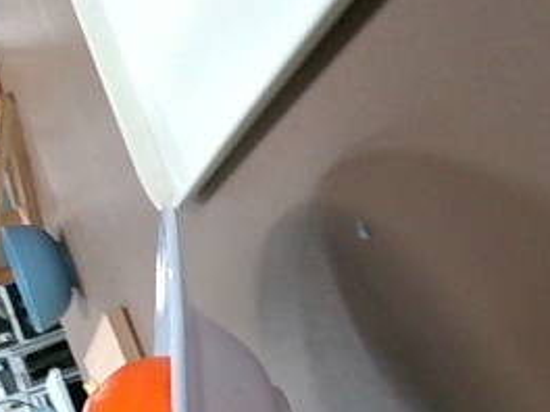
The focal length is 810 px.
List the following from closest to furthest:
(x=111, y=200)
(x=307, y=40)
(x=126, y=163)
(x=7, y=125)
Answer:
(x=307, y=40) < (x=126, y=163) < (x=111, y=200) < (x=7, y=125)

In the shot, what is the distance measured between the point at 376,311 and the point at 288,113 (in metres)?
0.072

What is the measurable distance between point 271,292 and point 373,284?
3.71 inches

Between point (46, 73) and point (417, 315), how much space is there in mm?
518

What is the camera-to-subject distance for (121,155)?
51.4 cm

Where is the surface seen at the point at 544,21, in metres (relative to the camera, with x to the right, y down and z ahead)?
(0.051, -0.035, 0.158)

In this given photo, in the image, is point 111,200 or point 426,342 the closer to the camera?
point 426,342

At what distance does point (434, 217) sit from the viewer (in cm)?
21.1

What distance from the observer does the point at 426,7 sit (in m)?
0.190

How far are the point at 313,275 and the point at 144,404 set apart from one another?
4.08 inches

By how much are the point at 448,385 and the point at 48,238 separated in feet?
2.532

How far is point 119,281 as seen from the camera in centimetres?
66.6

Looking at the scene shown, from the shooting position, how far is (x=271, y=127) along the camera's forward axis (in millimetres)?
289

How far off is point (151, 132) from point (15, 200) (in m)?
0.696

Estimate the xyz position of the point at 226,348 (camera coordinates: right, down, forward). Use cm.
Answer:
(-1.2, 3.6, 19.8)

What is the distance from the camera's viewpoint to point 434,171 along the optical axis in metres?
0.206

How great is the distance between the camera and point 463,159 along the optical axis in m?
0.193

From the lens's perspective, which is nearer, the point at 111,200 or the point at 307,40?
the point at 307,40

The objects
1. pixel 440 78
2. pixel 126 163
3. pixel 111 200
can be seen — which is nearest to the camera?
pixel 440 78

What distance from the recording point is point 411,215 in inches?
8.73

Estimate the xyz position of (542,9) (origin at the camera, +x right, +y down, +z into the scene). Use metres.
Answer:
(0.051, -0.037, 0.158)

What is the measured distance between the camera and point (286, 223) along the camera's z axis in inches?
11.95
